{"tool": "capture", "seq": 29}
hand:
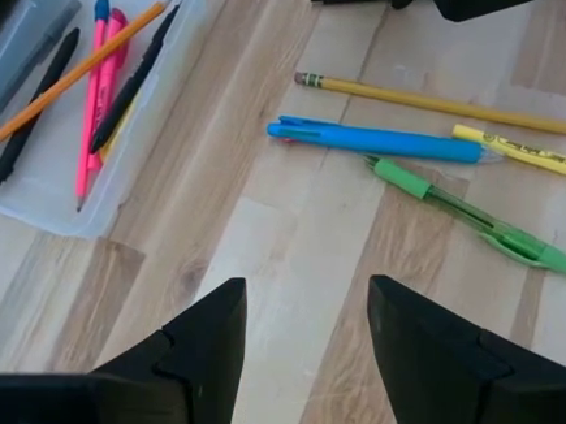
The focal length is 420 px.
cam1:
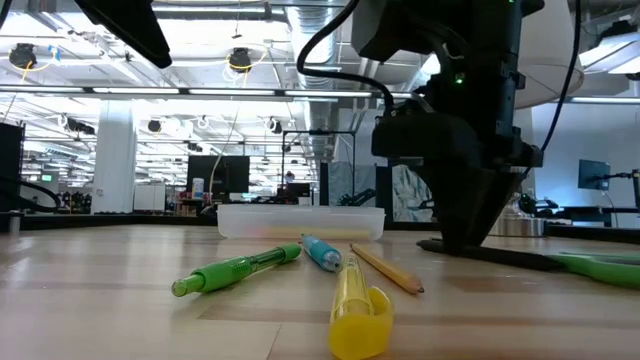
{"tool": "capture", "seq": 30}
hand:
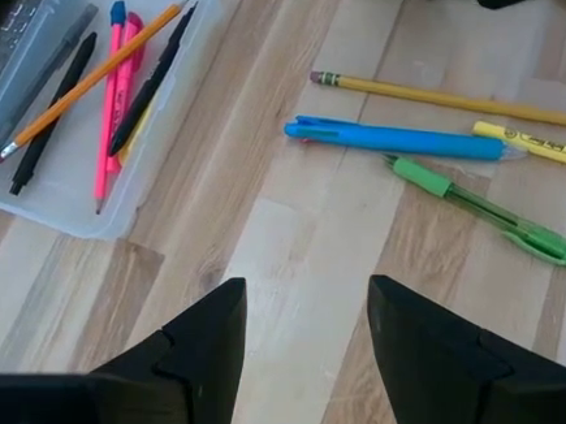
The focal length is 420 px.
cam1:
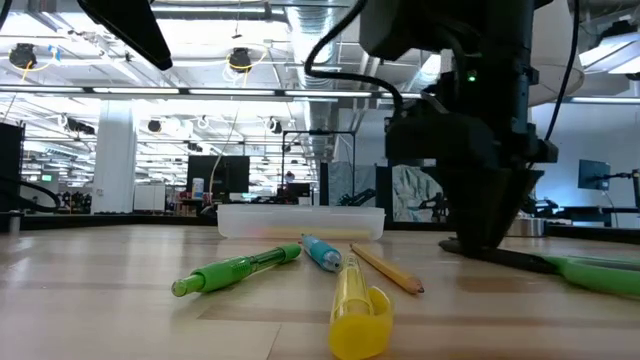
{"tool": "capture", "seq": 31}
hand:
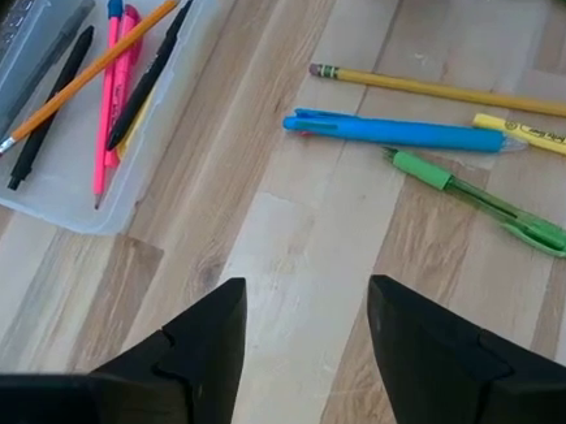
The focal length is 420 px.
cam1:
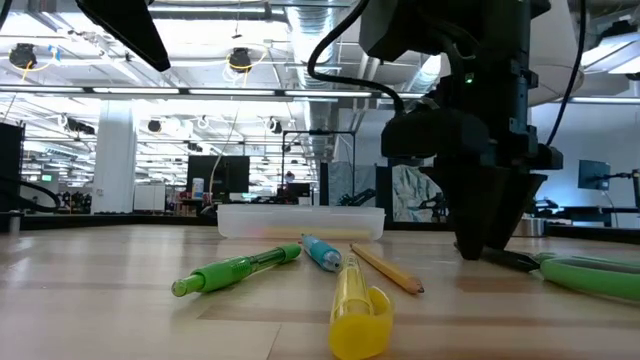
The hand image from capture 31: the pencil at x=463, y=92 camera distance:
270 mm.
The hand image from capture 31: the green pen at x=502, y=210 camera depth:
244 mm.
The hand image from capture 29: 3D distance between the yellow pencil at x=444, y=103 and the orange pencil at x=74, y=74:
264 mm.
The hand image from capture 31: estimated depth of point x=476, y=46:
284 mm.
